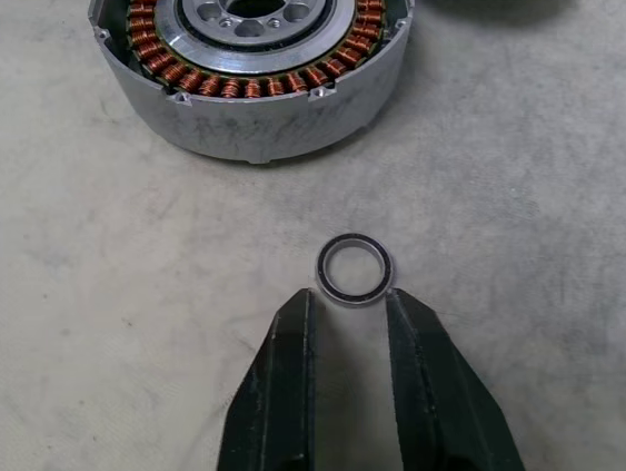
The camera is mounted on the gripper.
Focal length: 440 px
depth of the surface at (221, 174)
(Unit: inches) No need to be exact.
5 inches.

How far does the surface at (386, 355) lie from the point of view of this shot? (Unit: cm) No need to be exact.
10 centimeters.

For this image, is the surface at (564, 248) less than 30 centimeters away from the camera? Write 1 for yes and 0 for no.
1

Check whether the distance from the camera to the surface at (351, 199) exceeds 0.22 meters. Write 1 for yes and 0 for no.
0

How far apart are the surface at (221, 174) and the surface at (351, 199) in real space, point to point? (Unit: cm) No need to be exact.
4 centimeters.

